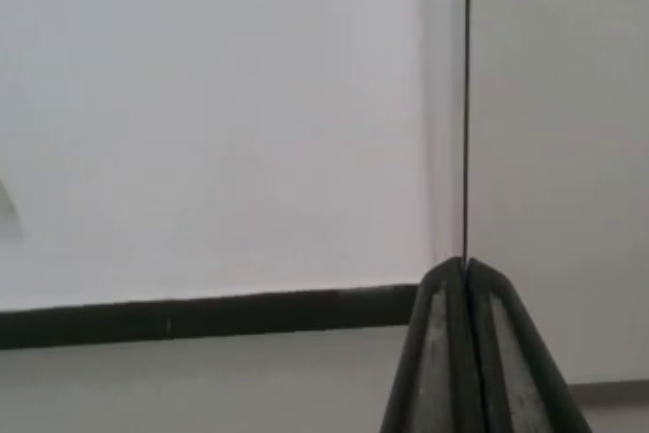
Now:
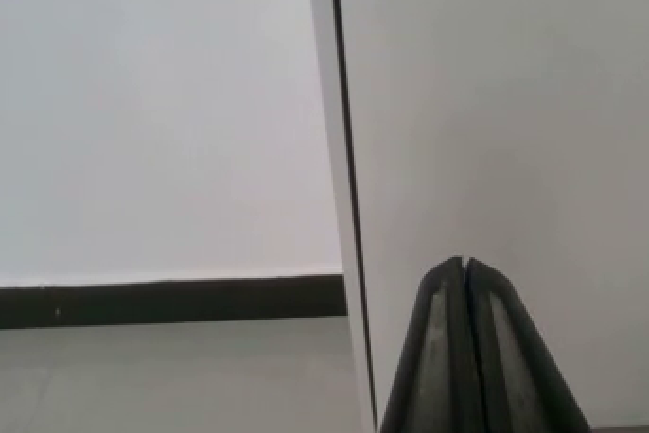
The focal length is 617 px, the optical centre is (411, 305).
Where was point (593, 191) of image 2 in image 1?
[642, 159]
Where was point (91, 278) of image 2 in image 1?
[203, 292]
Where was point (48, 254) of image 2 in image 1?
[170, 270]
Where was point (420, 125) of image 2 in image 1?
[523, 109]
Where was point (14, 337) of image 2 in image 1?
[130, 348]
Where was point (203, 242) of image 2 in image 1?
[300, 258]
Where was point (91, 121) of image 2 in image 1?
[224, 155]
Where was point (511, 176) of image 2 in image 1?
[584, 148]
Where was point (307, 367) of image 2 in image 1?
[386, 365]
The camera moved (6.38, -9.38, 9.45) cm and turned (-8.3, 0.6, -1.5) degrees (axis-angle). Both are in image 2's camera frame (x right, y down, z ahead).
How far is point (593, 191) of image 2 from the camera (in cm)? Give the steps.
In image 1: (642, 159)
Lens distortion: small
Corrected for the turn = (642, 159) rotated by (8.3, -0.6, 1.5) degrees = (650, 68)
Disparity in y = 68 − 191 = -123 px
Pixels from centre = 68 − 305 = -237 px
Depth = (focal length × move down − pixels from centre × move ahead) ÷ disparity = (617 × (-9.38) − (-237) × 9.45) ÷ (-123) = (-5787.46 − (-2239.65)) ÷ (-123) = -3547.81 ÷ (-123) = 28.8 cm
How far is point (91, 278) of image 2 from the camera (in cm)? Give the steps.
In image 1: (203, 292)
Lens distortion: small
Corrected for the turn = (203, 292) rotated by (8.3, -0.6, 1.5) degrees = (194, 196)
Disparity in x = 194 − 91 = 103 px
Pixels from centre = 194 − 411 = -217 px
Depth = (focal length × move right − pixels from centre × move ahead) ÷ disparity = (617 × 6.38 − (-217) × 9.45) ÷ 103 = (3936.46 − (-2050.65)) ÷ 103 = 5987.11 ÷ 103 = 58.1 cm
